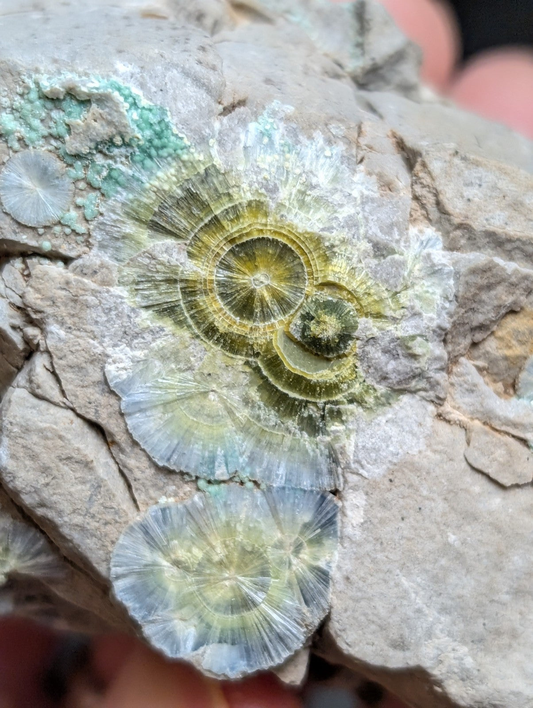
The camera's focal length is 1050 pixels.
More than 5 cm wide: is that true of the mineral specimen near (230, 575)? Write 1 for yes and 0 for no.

0

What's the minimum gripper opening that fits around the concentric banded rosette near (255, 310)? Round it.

Around 3 cm.

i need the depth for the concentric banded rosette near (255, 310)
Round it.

Around 10 cm.

